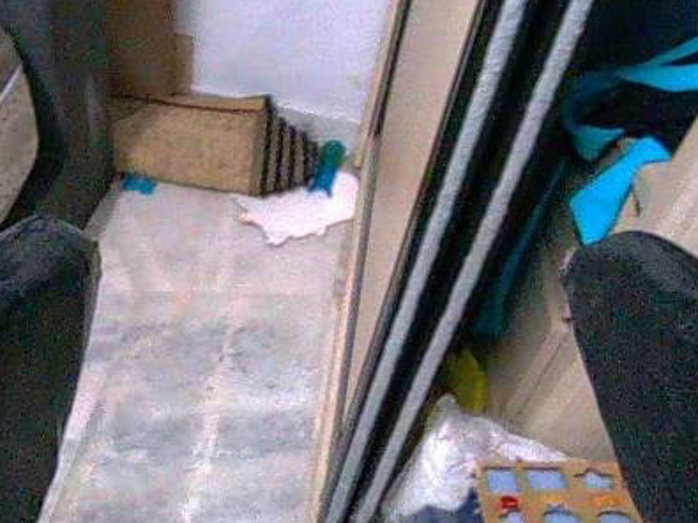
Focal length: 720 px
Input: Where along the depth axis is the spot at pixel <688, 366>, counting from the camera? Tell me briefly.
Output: Maybe 0.080 m.
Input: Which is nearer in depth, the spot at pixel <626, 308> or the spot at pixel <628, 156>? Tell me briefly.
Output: the spot at pixel <626, 308>
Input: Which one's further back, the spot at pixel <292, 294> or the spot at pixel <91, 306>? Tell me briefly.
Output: The spot at pixel <292, 294>.
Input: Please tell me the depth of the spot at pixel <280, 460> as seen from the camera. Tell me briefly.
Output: The camera is 1.026 m from the spot at pixel <280, 460>.
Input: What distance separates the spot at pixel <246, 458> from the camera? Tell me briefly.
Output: That's 1.018 m.
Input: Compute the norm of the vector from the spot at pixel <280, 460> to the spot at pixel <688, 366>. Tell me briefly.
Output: Looks like 0.994 m.
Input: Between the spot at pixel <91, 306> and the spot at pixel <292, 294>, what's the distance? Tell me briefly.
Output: Around 1.165 m.
